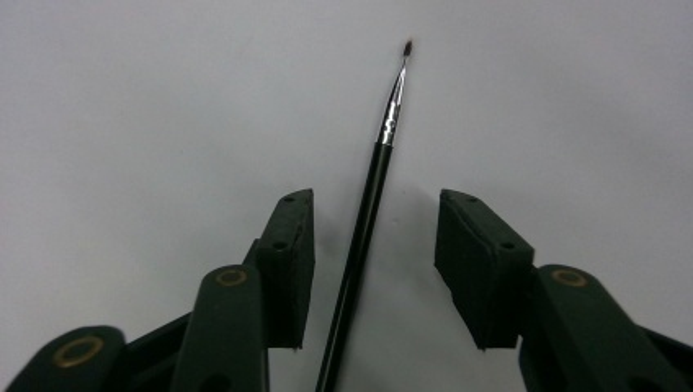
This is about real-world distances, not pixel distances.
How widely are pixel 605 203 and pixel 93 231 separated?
0.550 ft

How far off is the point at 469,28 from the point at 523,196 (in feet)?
0.19

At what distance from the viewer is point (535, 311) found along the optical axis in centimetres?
6.5

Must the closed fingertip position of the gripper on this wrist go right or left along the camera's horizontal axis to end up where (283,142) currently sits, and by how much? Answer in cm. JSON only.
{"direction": "left", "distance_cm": 2.9}

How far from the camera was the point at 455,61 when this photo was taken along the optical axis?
11.8 centimetres

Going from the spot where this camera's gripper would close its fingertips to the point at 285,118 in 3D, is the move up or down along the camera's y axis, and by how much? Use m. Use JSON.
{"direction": "up", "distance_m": 0.032}

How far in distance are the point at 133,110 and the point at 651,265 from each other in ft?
0.58

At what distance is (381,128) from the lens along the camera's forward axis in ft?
0.38

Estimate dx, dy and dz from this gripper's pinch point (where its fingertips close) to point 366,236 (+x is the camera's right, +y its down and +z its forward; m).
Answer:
(-0.002, 0.006, 0.001)

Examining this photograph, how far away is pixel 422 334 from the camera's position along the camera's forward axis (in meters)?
0.11

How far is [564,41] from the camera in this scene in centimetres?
11.8

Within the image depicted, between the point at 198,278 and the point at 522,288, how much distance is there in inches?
3.73

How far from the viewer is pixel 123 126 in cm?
11.9

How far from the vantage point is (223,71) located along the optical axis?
12.0cm

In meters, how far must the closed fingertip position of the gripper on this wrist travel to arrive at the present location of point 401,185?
0.01

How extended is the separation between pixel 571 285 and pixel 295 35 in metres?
0.11

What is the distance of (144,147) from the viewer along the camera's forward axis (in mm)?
118

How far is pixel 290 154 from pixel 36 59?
0.09 metres

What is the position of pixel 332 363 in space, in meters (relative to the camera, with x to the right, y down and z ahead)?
(-0.004, 0.052, 0.110)

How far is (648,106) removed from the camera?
0.379 ft

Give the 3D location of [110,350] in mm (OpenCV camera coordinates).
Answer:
(-35, 23, 53)

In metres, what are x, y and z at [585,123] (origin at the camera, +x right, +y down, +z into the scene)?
(0.079, -0.024, 0.116)
